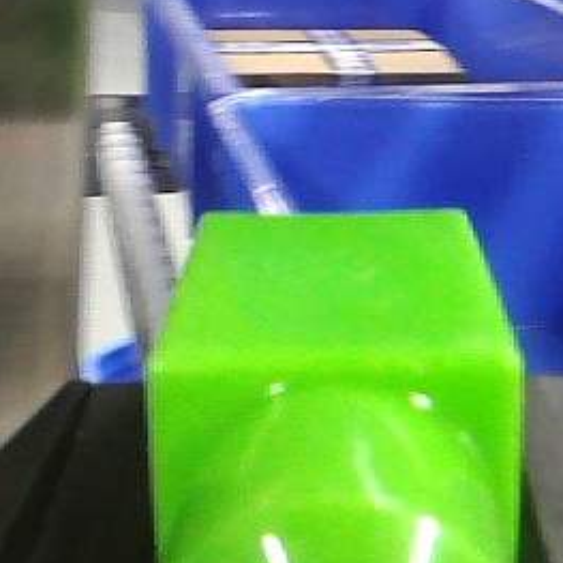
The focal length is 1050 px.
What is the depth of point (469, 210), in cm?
67.0
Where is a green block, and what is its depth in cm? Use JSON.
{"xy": [337, 360], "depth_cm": 8.8}
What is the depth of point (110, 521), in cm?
9.6
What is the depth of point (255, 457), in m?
0.083
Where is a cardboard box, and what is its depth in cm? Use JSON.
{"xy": [270, 56], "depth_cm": 88.9}
